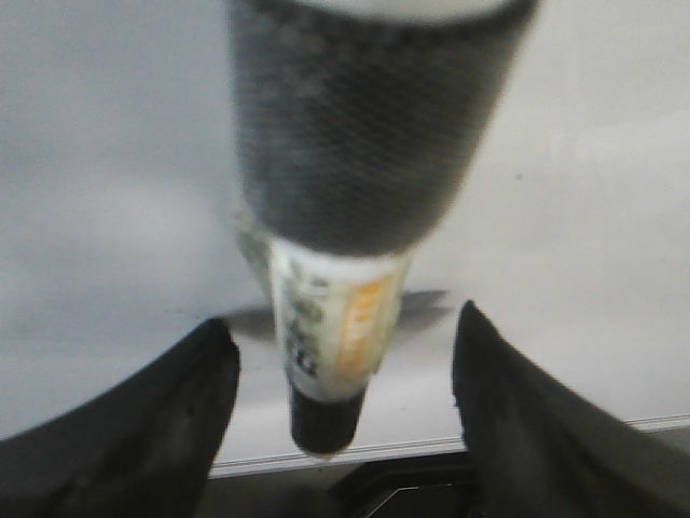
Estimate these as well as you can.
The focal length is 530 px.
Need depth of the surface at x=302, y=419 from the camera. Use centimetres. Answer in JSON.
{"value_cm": 13.5}
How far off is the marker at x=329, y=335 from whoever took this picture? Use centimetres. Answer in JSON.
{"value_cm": 9.7}
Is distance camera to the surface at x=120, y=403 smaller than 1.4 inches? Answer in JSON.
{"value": false}
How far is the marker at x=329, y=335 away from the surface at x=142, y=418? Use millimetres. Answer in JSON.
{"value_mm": 34}
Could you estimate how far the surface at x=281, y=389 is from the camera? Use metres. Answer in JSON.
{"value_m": 0.169}
